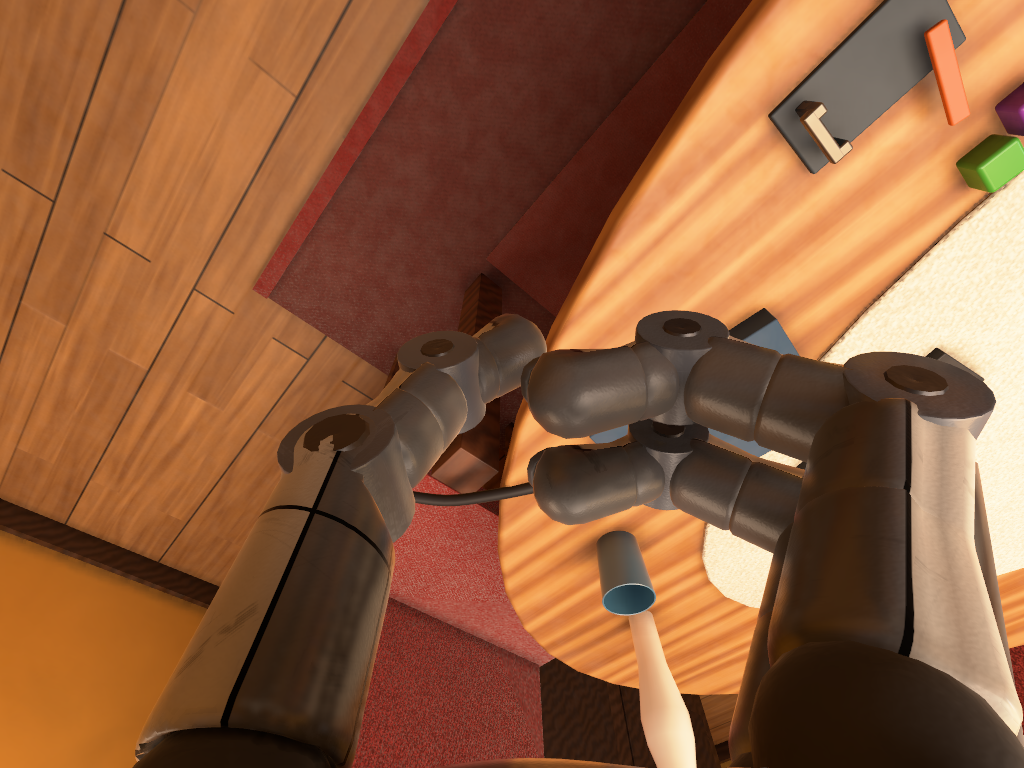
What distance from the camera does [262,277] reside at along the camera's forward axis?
4.008 ft

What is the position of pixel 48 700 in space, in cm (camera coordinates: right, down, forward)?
(-142.2, 97.1, 149.1)

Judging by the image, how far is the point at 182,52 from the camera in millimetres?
990

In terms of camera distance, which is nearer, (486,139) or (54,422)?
(486,139)

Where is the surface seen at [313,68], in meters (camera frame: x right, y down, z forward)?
(-0.411, -0.654, 1.007)

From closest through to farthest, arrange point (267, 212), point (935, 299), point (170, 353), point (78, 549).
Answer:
point (935, 299), point (267, 212), point (170, 353), point (78, 549)

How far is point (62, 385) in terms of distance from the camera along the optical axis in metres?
1.428

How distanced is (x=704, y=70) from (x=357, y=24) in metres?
0.854

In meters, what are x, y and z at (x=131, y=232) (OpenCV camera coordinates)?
(-0.929, -0.370, 1.187)

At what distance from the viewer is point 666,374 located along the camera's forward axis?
0.083 metres

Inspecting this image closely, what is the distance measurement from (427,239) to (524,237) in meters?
0.236

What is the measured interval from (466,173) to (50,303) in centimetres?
116.4

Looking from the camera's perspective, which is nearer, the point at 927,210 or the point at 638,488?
the point at 638,488

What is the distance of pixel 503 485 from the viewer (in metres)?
0.655

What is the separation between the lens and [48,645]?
5.147ft

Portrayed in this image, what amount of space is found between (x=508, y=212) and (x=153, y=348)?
1.065 m

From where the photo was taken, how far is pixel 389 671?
44.53 inches

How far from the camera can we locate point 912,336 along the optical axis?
517mm

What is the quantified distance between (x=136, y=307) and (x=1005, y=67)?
166.6cm

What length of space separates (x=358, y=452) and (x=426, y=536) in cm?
112.1

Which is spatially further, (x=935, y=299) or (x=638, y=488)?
(x=935, y=299)

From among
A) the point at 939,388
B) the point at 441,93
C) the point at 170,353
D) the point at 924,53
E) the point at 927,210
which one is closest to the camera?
the point at 939,388

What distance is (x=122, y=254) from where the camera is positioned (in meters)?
1.217
